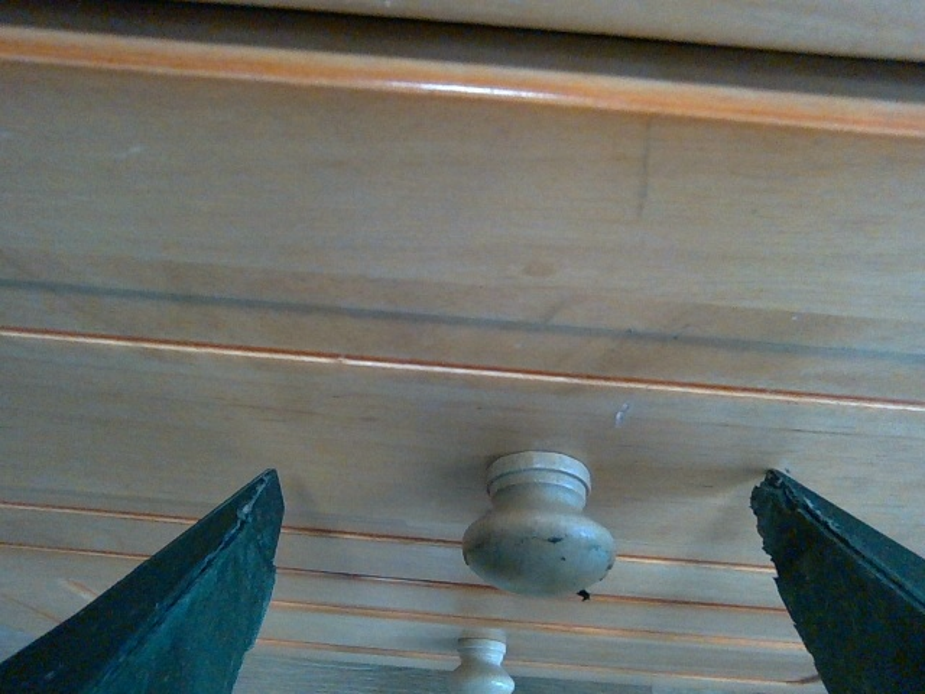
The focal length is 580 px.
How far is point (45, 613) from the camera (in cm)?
20.7
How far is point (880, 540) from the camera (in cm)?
7.9
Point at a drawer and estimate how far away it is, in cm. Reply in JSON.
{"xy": [362, 404], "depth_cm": 8.7}
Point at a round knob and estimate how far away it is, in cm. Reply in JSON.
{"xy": [538, 522], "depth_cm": 8.7}
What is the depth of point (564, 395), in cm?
8.2
